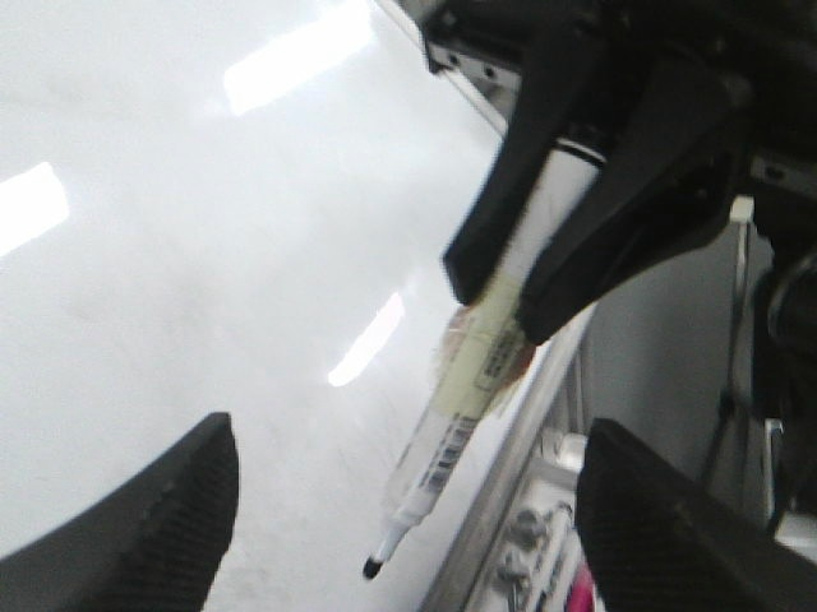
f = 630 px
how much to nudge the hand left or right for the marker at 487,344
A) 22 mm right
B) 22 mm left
A)
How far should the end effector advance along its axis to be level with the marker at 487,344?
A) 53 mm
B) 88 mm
A)
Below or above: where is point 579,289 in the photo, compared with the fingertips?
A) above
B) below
A)
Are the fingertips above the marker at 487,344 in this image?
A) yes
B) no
B)
